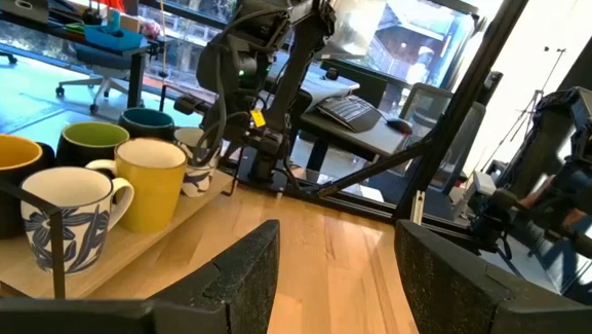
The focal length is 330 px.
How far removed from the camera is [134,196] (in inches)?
18.31

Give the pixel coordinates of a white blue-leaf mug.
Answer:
(67, 217)

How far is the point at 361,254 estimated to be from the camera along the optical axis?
0.70 metres

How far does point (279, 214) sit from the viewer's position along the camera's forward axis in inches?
29.48

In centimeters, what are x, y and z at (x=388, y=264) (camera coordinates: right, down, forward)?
(19.8, 20.9, 70.1)

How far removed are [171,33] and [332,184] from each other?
3393 mm

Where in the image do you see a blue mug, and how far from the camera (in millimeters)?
[150, 119], 622 millimeters

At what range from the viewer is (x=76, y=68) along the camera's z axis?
349.9 cm

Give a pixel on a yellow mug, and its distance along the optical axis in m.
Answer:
(155, 181), 0.459 m

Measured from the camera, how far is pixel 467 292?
0.211 ft

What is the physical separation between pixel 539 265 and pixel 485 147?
1247mm

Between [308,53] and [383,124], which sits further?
[383,124]

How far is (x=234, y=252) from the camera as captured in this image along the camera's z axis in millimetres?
79

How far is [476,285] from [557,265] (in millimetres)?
3359

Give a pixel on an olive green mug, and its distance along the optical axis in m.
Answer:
(91, 145), 0.509 m

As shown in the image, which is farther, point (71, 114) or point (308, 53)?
point (71, 114)

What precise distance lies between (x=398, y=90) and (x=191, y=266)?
3610 millimetres

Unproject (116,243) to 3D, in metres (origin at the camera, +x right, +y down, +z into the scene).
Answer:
(-0.256, 0.108, 0.476)

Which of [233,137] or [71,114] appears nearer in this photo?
[233,137]

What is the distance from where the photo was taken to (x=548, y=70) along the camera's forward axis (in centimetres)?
309.4

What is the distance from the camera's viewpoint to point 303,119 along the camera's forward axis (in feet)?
4.06
